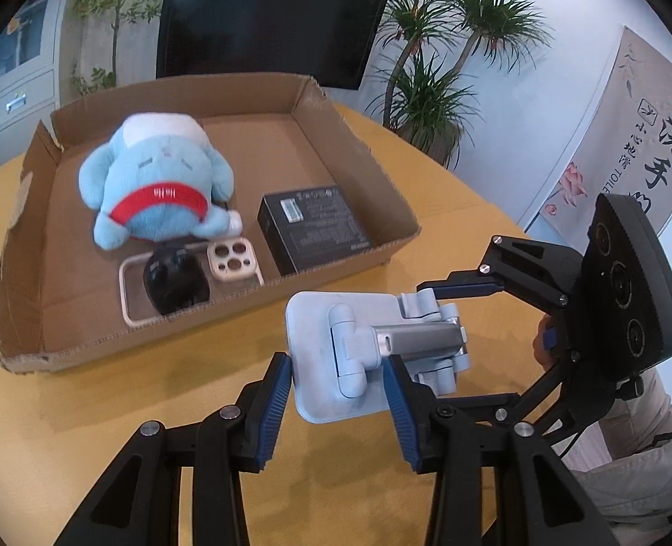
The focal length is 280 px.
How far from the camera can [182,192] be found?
210 millimetres

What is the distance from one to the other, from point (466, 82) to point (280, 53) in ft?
4.048

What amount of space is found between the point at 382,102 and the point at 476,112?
25.49 inches

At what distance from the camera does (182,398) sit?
7.68 inches

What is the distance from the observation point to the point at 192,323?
19.9cm

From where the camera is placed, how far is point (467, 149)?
64.36 inches

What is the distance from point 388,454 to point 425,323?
0.152m

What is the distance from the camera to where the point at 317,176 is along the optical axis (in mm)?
396

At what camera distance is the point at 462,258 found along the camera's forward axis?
43.9 cm

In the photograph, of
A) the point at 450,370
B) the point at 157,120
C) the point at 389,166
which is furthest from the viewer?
the point at 389,166

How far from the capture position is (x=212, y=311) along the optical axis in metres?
0.193

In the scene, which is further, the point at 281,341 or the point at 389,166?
the point at 389,166

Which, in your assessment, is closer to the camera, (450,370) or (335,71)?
(450,370)

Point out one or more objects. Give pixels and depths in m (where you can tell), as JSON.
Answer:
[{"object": "folded pale-blue phone stand", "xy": [322, 327], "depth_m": 0.132}, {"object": "black carton", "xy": [313, 227], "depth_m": 0.287}, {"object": "clear phone case", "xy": [236, 263]}, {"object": "open cardboard box", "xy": [340, 273]}, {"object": "round yellow table", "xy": [159, 390], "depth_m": 0.192}, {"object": "blue plush toy", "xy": [159, 182], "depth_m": 0.193}]

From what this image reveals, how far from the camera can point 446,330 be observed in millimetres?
145

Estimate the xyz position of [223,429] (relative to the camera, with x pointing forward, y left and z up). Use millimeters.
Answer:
(68, 34, -47)

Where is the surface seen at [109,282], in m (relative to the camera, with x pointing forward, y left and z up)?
(0.214, 0.234, -0.007)

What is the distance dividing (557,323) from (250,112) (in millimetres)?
513
